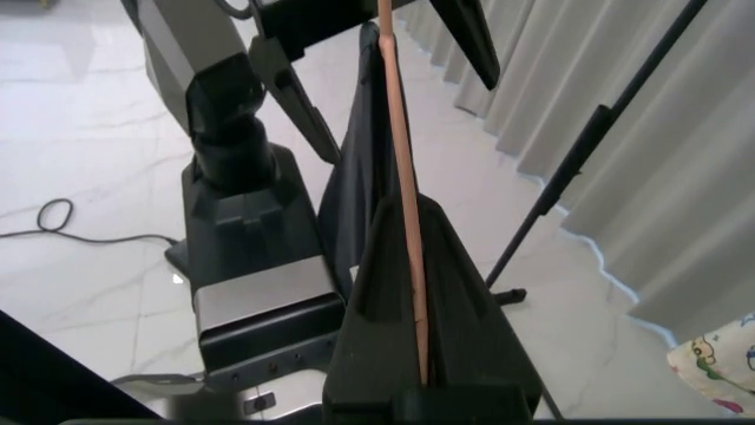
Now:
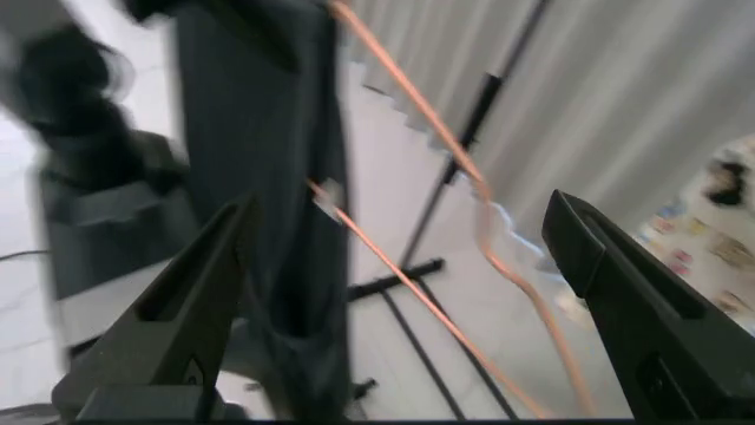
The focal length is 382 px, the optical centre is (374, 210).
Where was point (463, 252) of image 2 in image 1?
[546, 285]
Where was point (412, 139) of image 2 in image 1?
[501, 163]
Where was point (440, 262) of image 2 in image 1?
[523, 294]
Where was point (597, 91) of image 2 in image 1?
[725, 126]
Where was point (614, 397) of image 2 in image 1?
out of view
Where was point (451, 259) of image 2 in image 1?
[532, 292]
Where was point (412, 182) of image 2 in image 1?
[497, 206]
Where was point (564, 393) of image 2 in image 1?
out of view
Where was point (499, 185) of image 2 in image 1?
[594, 220]
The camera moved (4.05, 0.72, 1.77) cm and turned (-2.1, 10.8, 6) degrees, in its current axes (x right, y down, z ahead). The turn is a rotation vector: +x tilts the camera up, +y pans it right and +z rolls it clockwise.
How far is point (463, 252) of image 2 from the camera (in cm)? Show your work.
In image 1: (546, 285)
Lens distortion: small
Corrected for the turn = (546, 285) rotated by (2.1, -10.8, -6) degrees = (470, 253)
Disparity in x = 470 - 463 = 7 px, too small to triangulate
Estimated depth ≈ 145.2 cm
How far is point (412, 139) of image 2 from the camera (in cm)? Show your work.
In image 1: (501, 163)
Lens distortion: small
Corrected for the turn = (501, 163) rotated by (2.1, -10.8, -6) degrees = (419, 142)
Disparity in x = 419 - 412 = 7 px, too small to triangulate
Estimated depth ≈ 187.9 cm
